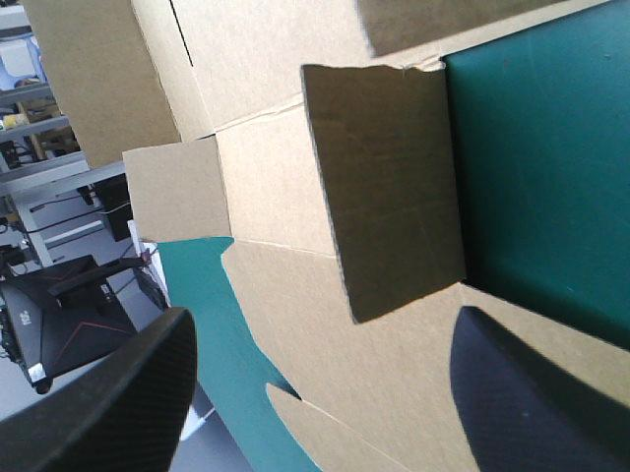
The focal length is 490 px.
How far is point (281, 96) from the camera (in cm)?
33.6
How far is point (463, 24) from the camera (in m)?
0.195
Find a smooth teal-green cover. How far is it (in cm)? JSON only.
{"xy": [538, 95], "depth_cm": 17.9}
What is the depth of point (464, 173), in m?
0.219
